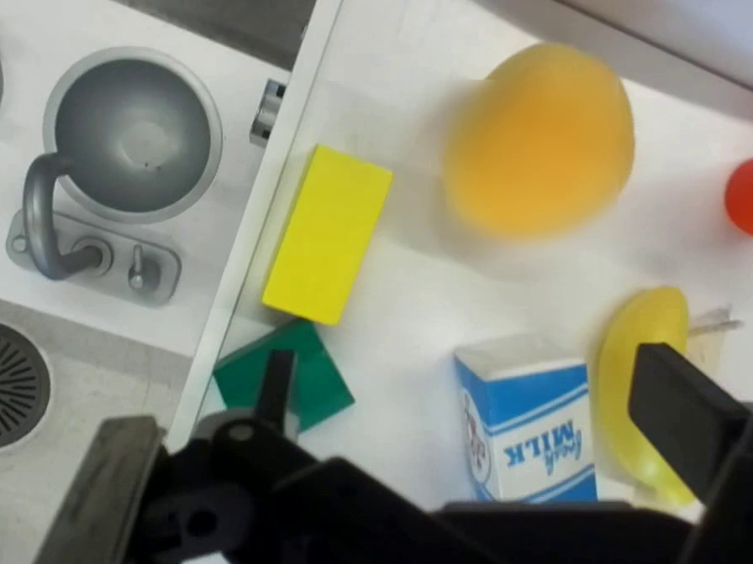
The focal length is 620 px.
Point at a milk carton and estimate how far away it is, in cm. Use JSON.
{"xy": [529, 420], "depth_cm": 22.5}
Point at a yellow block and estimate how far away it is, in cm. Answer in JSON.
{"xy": [328, 235], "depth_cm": 21.2}
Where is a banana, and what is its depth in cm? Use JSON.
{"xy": [616, 375], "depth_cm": 26.4}
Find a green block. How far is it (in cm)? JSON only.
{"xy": [319, 383], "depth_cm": 22.3}
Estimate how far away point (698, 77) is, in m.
0.249
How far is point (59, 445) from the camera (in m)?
1.008
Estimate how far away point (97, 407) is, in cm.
100.6
